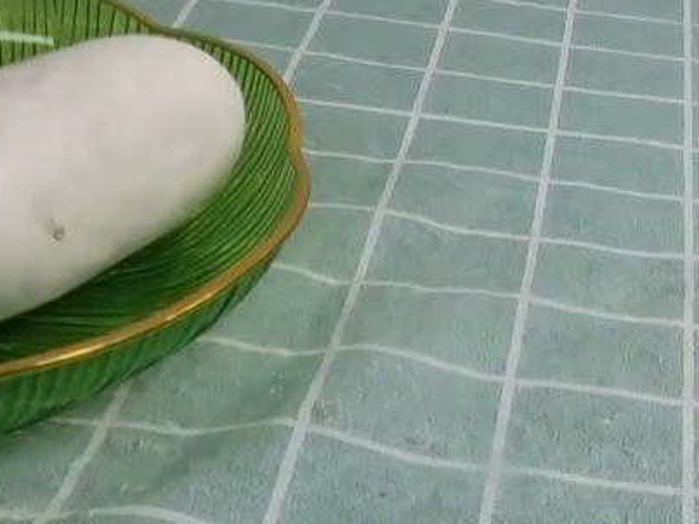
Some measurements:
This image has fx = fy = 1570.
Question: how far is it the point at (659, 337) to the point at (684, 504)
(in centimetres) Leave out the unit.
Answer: 7.6

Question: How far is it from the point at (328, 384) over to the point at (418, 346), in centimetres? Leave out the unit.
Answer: 3.2

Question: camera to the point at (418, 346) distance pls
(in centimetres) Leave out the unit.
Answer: 42.3

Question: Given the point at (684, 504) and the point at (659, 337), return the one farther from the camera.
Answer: point at (659, 337)

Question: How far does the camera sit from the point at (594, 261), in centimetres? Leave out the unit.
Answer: 46.9

